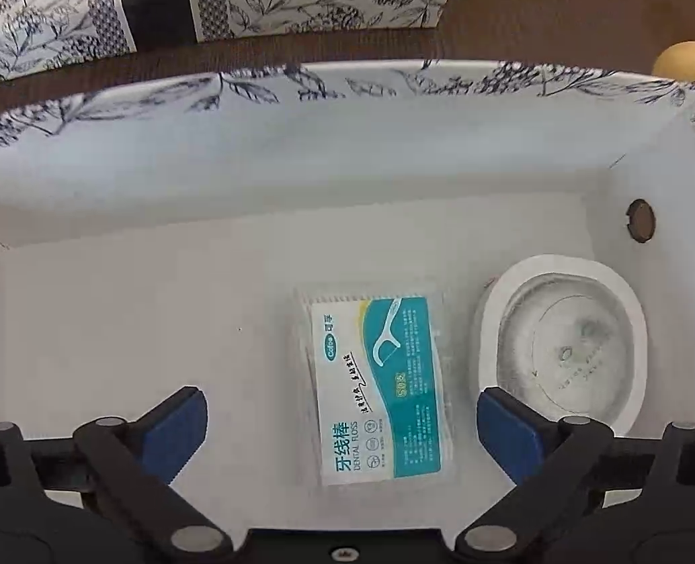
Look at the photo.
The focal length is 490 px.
depth of the spot at pixel [586, 225]
[1] 15 cm
[2] 22 cm
[2] 22 cm
Is the spot at pixel [327, 508] more in the foreground than the spot at pixel [593, 193]?
[1] No
[2] Yes
[2] Yes
What's the range from the camera to the spot at pixel [218, 231]?
[1] 44 cm
[2] 20 cm
[2] 20 cm
What's the camera-distance offset of the spot at pixel [280, 323] beyond the spot at pixel [239, 74]?
[1] 12 cm
[2] 8 cm
[3] 18 cm
[2] 8 cm
